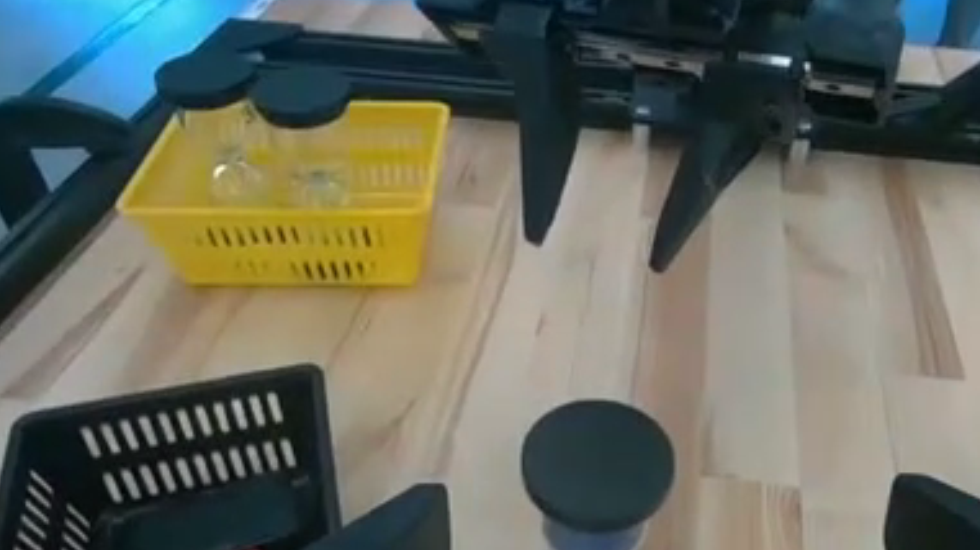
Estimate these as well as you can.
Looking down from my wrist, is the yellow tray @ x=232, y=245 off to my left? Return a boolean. True
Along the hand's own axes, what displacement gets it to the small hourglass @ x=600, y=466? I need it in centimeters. The gripper should go 1.1 centimeters to the left, 5.7 centimeters down and 12.6 centimeters forward.
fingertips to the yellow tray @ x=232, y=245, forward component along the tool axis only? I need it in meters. Something like 0.323 meters.
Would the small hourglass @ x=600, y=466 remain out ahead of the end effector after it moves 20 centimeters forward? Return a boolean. False
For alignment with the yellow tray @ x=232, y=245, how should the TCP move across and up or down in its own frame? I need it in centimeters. The in-plane displacement from the gripper axis to the yellow tray @ x=232, y=245 amounts to 20.0 centimeters to the left and 3.1 centimeters down.
